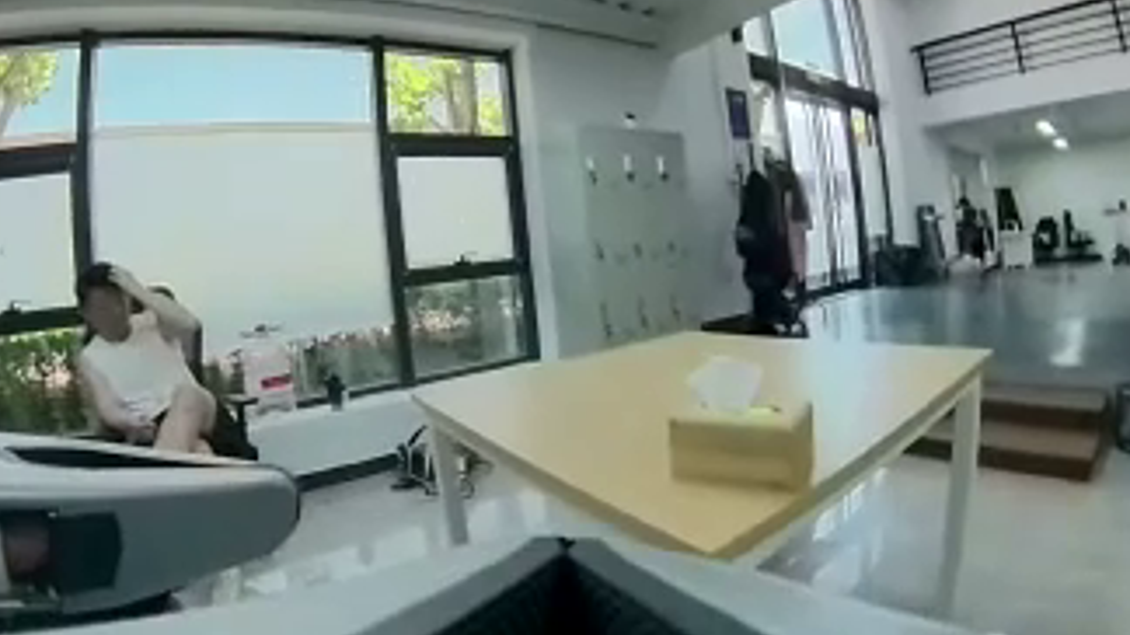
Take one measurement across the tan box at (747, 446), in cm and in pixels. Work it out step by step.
Actual size ≈ 16.3 cm
Endpoints: (671, 446), (810, 446)
Size in pixels = 810 − 671 = 139 px
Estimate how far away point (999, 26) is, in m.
3.545
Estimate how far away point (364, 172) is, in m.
2.906
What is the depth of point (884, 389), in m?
0.880
